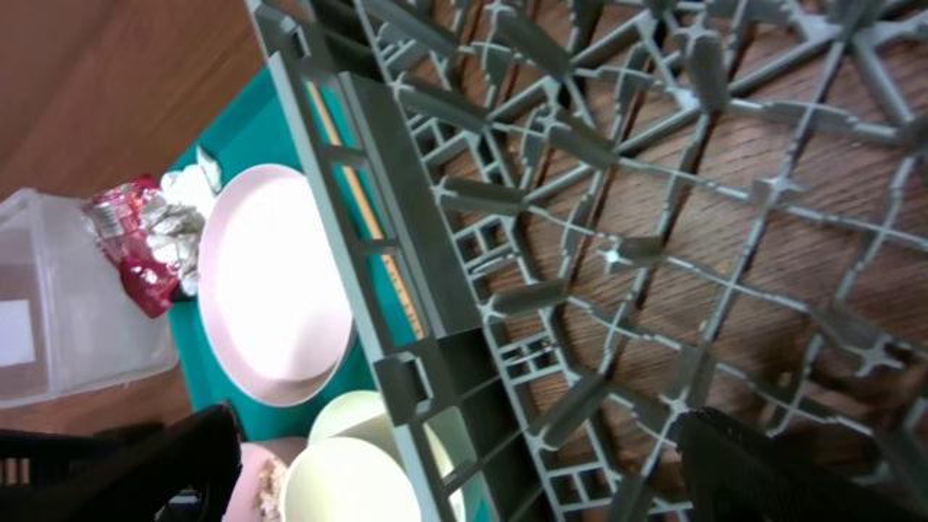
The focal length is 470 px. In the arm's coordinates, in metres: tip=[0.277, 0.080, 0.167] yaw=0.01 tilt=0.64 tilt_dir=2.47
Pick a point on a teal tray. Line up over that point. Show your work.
Teal tray: at (247, 138)
Going straight down, the gripper lands at: (621, 318)
Offset right in the picture ~ -0.315 m
Offset up in the picture ~ 0.123 m
Picture right, in the arm's axes = (cos(yaw), sin(yaw)) = (cos(0.01), sin(0.01)) = (1.000, 0.010)
Picture up, in the arm's axes = (-sin(yaw), cos(yaw)) = (-0.010, 1.000)
Move = offset right * picture right + offset up * picture up = -0.315 * (1.000, 0.010) + 0.123 * (-0.010, 1.000) = (-0.316, 0.120) m
Target = tip + move = (0.277, 0.080) + (-0.316, 0.120) = (-0.039, 0.200) m
Length of the move = sqrt((-0.316)**2 + 0.120**2) = 0.338 m
Lined up before the move (within 0.02 m)? 0.338 >= 0.02, so no
